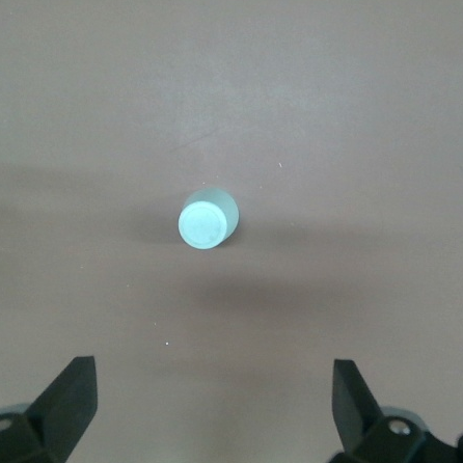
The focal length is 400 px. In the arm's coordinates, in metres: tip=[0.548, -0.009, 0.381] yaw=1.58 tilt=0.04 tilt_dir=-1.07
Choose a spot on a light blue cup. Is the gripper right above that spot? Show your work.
Light blue cup: pixel (209, 215)
Spot straight below the gripper: (245, 228)
Gap right in the image ≈ -0.039 m
Gap up in the image ≈ 0.027 m
Image right, in the arm's axes = (cos(yaw), sin(yaw)) = (cos(1.58), sin(1.58)) = (-0.009, 1.000)
Image up, in the arm's axes = (-sin(yaw), cos(yaw)) = (-1.000, -0.009)
Move = gap right · image right + gap up · image up = -0.039 · (-0.009, 1.000) + 0.027 · (-1.000, -0.009) = (-0.027, -0.039) m
Target = tip + move = (0.548, -0.009) + (-0.027, -0.039) = (0.521, -0.048) m
Distance to move = √((-0.027)² + (-0.039)²) = 0.047 m
Lined up (within 0.02 m)? 0.047 ≥ 0.02, so no
